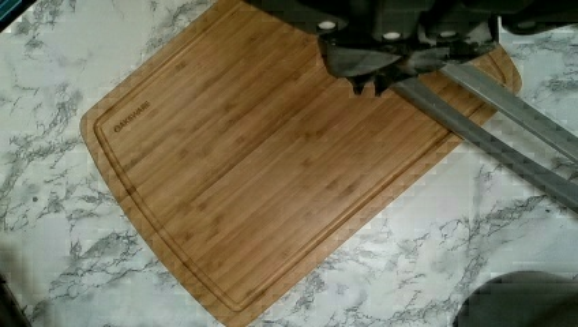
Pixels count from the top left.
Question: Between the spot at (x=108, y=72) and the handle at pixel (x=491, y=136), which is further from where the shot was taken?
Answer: The spot at (x=108, y=72).

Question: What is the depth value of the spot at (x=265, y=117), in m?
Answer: 0.456 m.

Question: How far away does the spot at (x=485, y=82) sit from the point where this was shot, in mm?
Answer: 387 mm.

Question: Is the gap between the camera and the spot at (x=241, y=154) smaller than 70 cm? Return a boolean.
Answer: True

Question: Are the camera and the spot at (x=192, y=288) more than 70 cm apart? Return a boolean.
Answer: False

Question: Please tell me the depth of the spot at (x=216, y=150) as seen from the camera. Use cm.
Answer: 45.7 cm.

